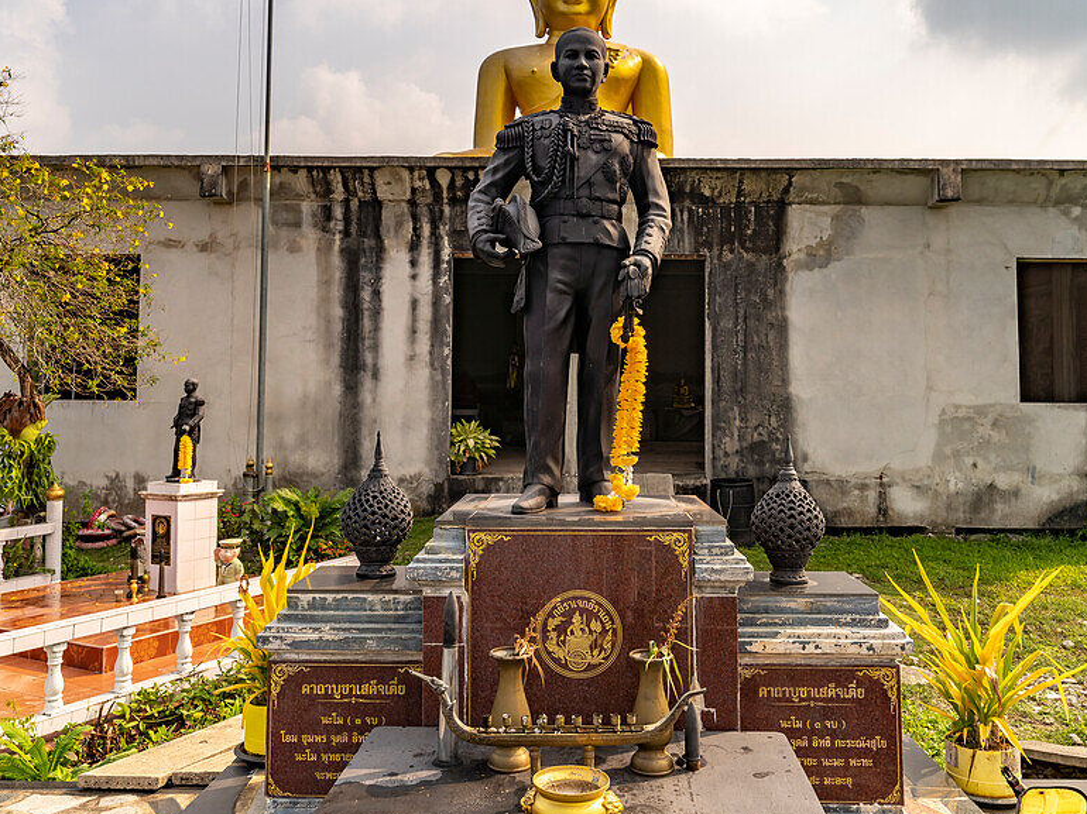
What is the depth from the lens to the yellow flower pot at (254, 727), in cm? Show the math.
Edge pixels: (254, 703), (252, 756)
Real size across the line of sight ≈ 26.3 cm
Apparent size = √((254 − 252)² + (756 − 703)²) = 53 px
Focal length ≈ 930 px
Depth = focal length × real size ÷ apparent size = 930 × 26.3 ÷ 53 = 461.5 cm
